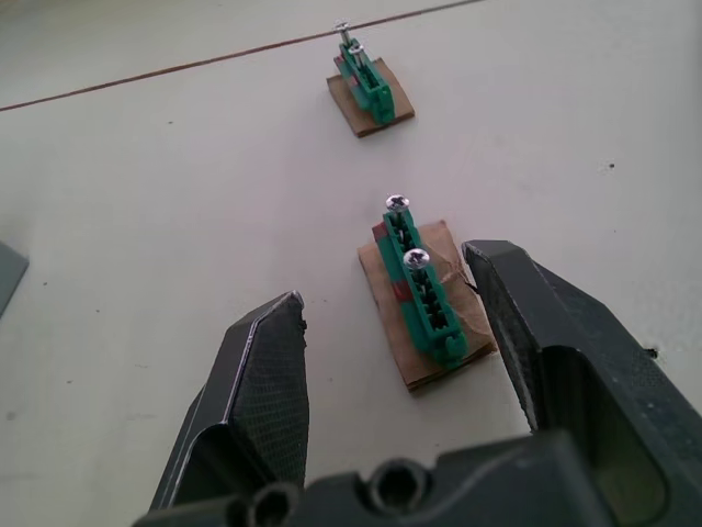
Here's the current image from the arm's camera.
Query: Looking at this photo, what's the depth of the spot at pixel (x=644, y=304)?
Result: 11.3 centimeters
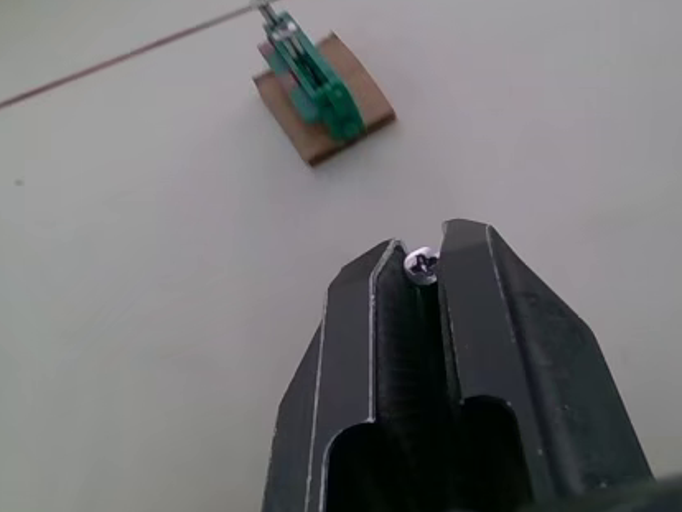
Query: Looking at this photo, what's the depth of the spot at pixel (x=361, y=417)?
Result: 6.3 centimeters
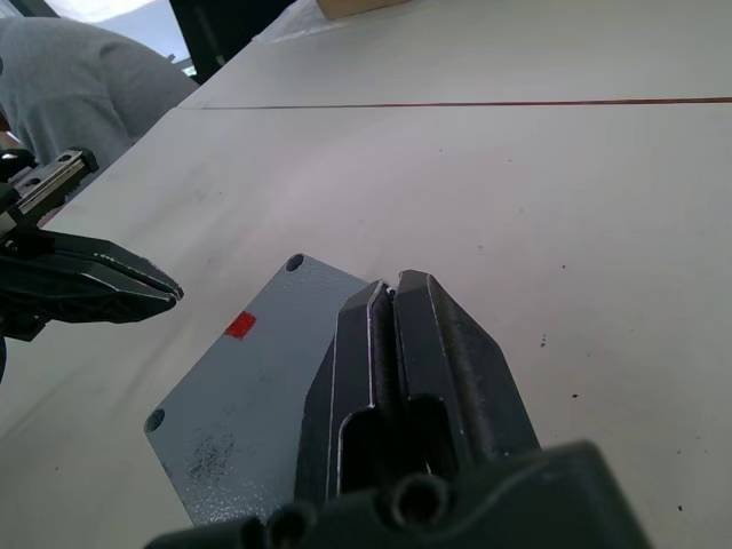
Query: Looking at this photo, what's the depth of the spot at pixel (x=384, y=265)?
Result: 19.1 centimeters
